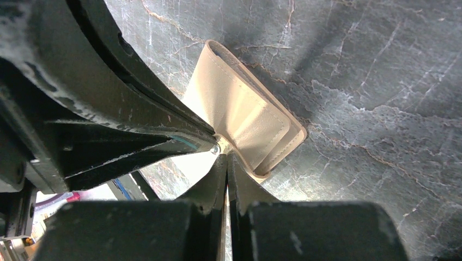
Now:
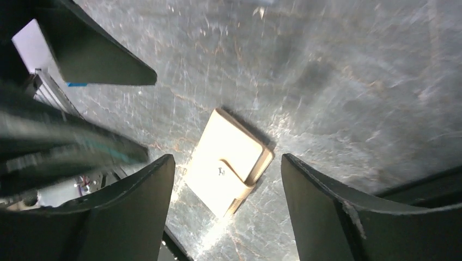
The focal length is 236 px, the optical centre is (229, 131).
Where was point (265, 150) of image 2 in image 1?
[293, 126]
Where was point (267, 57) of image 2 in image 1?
out of view
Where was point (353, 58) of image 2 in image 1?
out of view
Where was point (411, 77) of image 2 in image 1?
out of view
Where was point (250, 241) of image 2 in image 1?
hidden
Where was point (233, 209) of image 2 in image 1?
hidden
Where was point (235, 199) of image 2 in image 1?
hidden
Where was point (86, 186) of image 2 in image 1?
hidden
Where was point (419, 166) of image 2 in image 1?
out of view
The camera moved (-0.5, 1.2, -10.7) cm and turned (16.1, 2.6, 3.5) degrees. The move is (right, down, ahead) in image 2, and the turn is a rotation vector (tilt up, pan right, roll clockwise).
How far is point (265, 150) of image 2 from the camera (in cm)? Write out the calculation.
In image 1: (293, 126)
Lens distortion: small
Without the rotation = (293, 126) rotated by (-16.1, -2.6, -3.5) degrees = (285, 190)
Parallax in y = 190 - 150 = 40 px
Pixels from centre = 190 - 131 = 59 px
Depth = (focal length * move down - pixels from centre * move ahead) / parallax = (236 * 1.2 - 59 * (-10.7)) / 40 = (283.2 - (-631.3)) / 40 = 914.5 / 40 = 22.9 cm
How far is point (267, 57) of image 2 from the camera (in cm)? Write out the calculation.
In image 1: out of view, so can't triangulate
Estimated depth: about 21.8 cm
